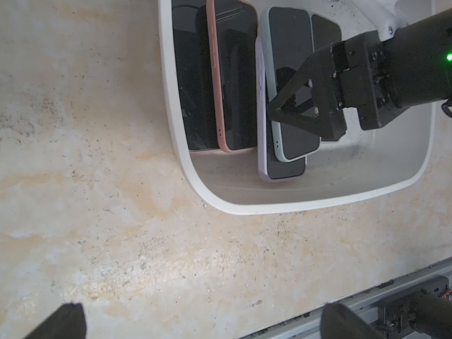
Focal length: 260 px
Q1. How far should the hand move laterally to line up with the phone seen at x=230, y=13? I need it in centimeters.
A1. 3.8 centimeters to the right

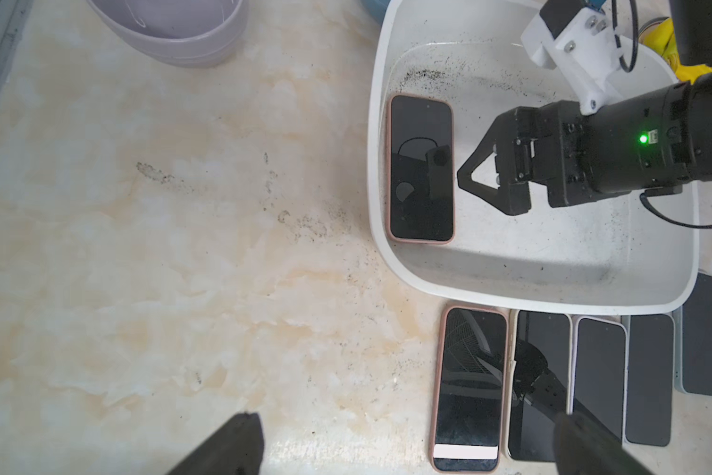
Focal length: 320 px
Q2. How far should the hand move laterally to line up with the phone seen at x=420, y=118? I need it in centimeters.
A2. 2.7 centimeters to the right

